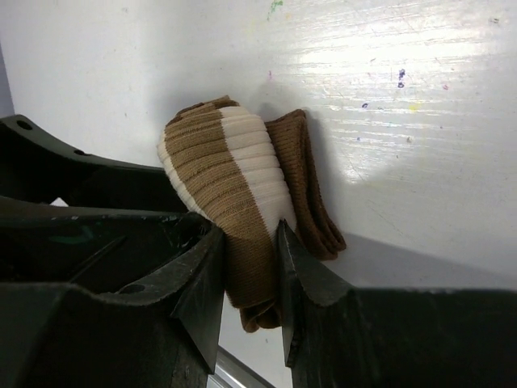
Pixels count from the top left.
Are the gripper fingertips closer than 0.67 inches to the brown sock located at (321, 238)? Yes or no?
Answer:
no
